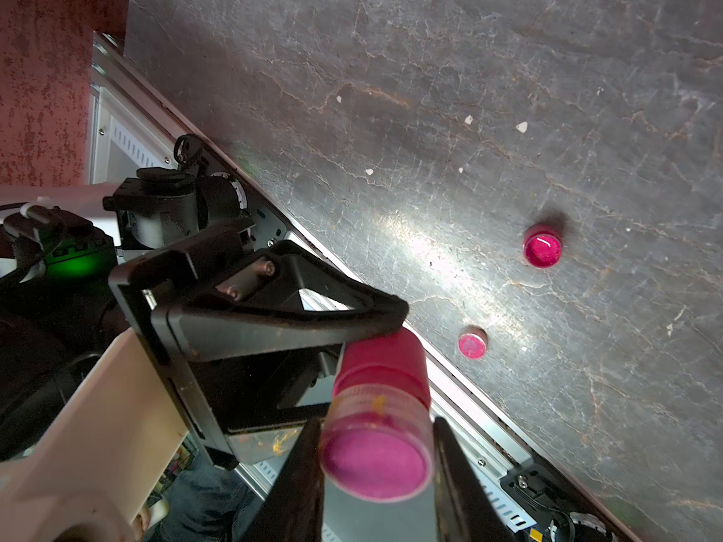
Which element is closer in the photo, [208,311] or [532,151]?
[208,311]

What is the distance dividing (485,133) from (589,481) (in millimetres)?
389

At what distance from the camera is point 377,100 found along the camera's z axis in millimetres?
317

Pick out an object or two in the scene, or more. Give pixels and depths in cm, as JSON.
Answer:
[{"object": "translucent lid", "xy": [378, 456], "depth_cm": 8.5}]

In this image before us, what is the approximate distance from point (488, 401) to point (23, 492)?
15.39 inches

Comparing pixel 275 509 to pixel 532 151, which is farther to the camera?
pixel 532 151

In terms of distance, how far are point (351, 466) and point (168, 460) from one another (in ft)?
0.299

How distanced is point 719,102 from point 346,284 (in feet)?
1.001

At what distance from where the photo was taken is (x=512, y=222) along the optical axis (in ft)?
0.970

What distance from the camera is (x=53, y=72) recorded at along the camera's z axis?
1.538 feet

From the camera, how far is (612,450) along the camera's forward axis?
32.2 centimetres

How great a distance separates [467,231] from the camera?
31.8 cm

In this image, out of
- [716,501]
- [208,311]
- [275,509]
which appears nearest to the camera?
[275,509]

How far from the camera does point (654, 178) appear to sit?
0.774 feet

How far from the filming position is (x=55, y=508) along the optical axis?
78 mm

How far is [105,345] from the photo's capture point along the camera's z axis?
0.166 metres

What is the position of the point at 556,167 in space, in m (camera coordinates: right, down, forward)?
(0.178, -0.087, 0.264)

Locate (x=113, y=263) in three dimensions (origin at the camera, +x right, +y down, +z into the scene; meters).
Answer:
(-0.165, -0.005, 0.214)
